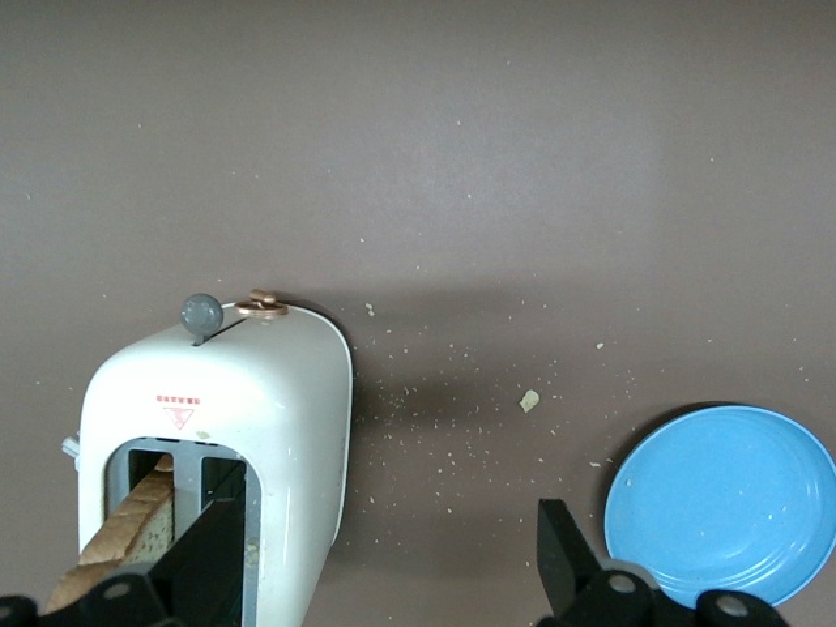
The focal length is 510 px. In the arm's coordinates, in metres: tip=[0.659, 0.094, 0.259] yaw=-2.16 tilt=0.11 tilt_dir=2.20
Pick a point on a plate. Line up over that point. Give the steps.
Plate: at (721, 503)
Spot straight below the gripper: (422, 331)
Offset right in the picture ≈ 0.261 m
Offset up in the picture ≈ -0.159 m
Picture right, in the arm's axes = (cos(yaw), sin(yaw)) = (cos(-2.16), sin(-2.16)) = (-0.556, -0.831)
Picture up, in the arm's axes = (-sin(yaw), cos(yaw)) = (0.831, -0.556)
Move = offset right · picture right + offset up · picture up = 0.261 · (-0.556, -0.831) + (-0.159) · (0.831, -0.556) = (-0.277, -0.128) m
New position = tip + move = (0.659, 0.094) + (-0.277, -0.128) = (0.382, -0.034) m
Distance to move = √((-0.277)² + (-0.128)²) = 0.305 m
Lined up before the move (within 0.02 m)? 0.305 ≥ 0.02, so no
